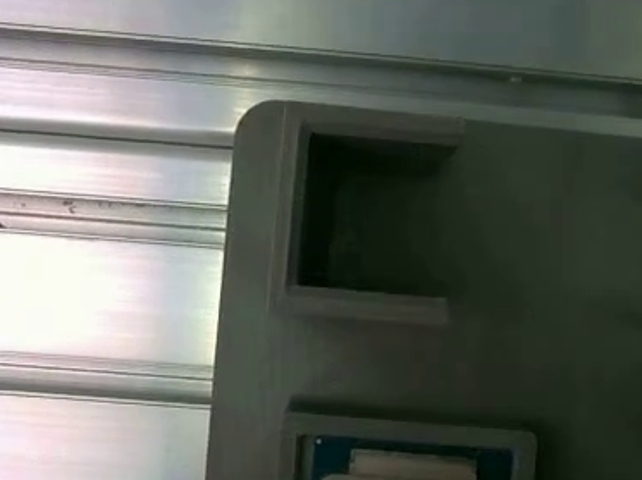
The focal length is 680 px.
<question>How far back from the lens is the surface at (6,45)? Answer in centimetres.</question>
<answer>Approximately 17 cm.</answer>
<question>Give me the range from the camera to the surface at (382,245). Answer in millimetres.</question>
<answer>Approximately 162 mm.</answer>
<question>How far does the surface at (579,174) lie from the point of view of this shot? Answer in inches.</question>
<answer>Approximately 6 in.</answer>
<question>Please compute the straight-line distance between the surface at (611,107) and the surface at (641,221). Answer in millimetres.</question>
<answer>Approximately 30 mm.</answer>
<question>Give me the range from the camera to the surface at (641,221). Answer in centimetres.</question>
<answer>Approximately 16 cm.</answer>
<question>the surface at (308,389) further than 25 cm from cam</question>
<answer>No.</answer>
